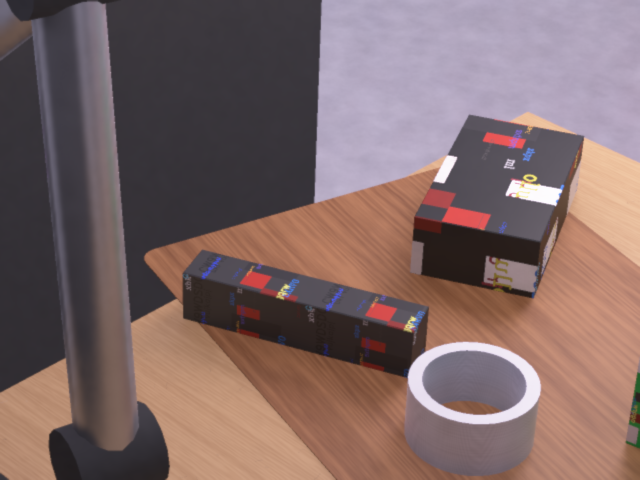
**What would the box seen at column 305, row 312 measure tip to tip (m)? Roughly is fine. Tell me briefly.**
Maybe 0.2 m.

**Would the box seen at column 305, row 312 make it through a 0.02 m-wide passage? Return a boolean.**
False

**Along the viewing direction, how far away is the roll of tape (m)? Roughly is fine. Tell me briefly.**
Approximately 1.2 m.

